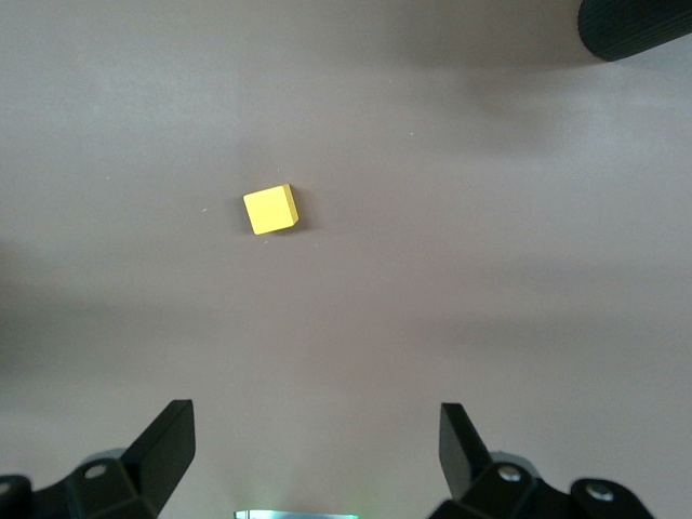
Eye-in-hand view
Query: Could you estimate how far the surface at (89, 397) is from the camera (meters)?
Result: 0.612 m
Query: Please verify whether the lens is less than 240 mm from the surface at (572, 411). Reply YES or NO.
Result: NO
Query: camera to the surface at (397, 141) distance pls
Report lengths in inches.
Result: 20.5 in
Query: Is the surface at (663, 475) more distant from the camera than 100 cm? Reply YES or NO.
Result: NO
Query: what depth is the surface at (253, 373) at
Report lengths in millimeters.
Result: 597 mm
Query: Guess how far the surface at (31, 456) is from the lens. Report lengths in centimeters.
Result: 63.7 cm
